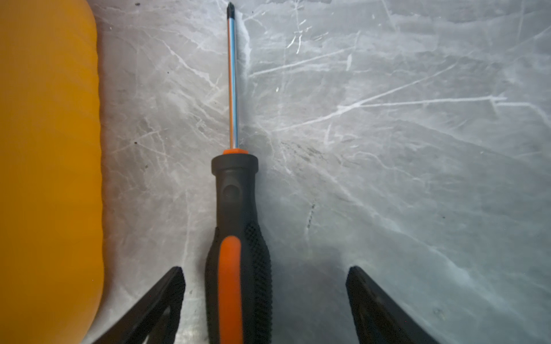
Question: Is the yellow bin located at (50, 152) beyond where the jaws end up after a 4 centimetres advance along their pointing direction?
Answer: No

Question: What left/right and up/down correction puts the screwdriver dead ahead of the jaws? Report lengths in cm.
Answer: 1.3 centimetres to the left / 1.3 centimetres up

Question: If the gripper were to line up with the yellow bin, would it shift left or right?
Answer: Left

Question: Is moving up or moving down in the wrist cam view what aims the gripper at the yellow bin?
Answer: Up

